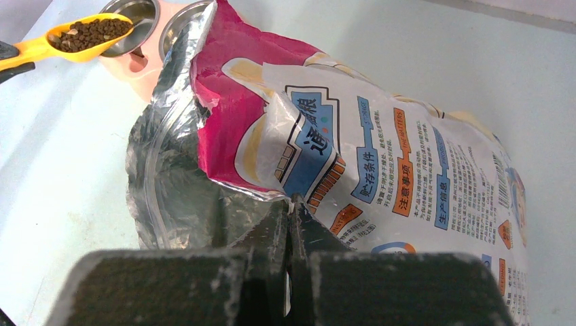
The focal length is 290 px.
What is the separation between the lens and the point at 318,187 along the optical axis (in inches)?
5.84

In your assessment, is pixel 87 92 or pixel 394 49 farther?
pixel 87 92

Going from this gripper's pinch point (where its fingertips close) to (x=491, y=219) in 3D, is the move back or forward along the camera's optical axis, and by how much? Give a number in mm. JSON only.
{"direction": "forward", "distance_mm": 46}

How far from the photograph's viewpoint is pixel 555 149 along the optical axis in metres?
0.335

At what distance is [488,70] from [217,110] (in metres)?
0.399

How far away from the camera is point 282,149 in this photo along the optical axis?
137mm

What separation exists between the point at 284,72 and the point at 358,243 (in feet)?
0.336

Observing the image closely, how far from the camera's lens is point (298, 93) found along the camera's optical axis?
0.150 metres

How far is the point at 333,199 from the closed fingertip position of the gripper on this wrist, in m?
0.023

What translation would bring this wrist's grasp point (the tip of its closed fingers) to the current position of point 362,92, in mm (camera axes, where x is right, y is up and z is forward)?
(44, 60, 25)

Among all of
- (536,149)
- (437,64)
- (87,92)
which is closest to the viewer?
(536,149)

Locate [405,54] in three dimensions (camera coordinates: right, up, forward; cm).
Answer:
(16.3, 15.4, 41.2)

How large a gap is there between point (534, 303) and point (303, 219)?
0.337 meters

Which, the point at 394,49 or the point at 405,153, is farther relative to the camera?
the point at 394,49

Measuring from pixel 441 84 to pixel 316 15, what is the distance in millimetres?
222

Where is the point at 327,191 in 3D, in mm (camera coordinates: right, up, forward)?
(19, -14, 150)

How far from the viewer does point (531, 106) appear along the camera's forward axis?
0.354 metres

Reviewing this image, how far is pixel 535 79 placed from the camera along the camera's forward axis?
1.189 feet

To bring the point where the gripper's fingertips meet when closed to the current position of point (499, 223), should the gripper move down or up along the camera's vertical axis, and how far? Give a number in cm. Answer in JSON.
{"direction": "down", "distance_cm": 2.3}

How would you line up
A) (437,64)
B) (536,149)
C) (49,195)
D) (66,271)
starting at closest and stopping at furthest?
(536,149) → (437,64) → (66,271) → (49,195)

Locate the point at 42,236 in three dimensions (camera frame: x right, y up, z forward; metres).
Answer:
(-0.398, -0.117, 0.464)

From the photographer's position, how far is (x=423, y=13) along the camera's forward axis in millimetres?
426

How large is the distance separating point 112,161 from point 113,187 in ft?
0.147

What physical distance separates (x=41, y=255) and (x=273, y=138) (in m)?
0.523

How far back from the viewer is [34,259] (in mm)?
454

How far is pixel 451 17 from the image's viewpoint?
0.414 m

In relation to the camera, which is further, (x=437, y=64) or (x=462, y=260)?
(x=437, y=64)
